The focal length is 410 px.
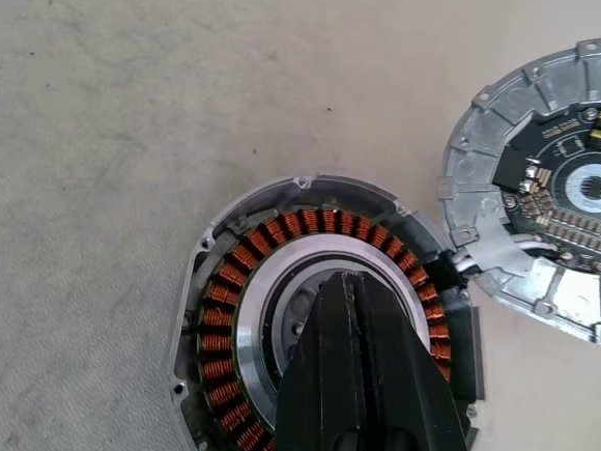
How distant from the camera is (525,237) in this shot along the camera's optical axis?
0.115 metres

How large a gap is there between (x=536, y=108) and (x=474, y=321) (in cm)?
6.7

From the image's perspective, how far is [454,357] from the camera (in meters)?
0.116

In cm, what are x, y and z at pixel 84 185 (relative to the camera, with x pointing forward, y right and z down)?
(12.1, -6.4, -1.2)

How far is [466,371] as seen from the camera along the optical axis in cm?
11.3

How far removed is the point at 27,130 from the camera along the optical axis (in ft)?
0.395

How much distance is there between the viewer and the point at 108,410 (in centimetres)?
10.2

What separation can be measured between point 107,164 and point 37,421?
0.236ft

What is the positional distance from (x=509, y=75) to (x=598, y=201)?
0.151ft

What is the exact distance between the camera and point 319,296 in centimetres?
8.6

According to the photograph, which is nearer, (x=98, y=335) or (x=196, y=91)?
(x=98, y=335)

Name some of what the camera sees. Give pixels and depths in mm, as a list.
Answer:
- motor housing [251,326]: 96 mm
- beige table [103,111]: 132 mm
- spoked rotor [557,196]: 117 mm

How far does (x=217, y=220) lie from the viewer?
0.110 metres

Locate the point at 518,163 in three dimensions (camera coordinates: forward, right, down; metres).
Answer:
(0.121, 0.066, -0.019)

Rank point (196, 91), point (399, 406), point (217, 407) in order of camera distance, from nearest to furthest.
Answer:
point (399, 406) < point (217, 407) < point (196, 91)

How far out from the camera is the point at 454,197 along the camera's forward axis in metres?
0.123

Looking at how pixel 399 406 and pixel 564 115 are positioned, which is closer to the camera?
pixel 399 406

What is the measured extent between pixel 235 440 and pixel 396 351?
1.93 inches
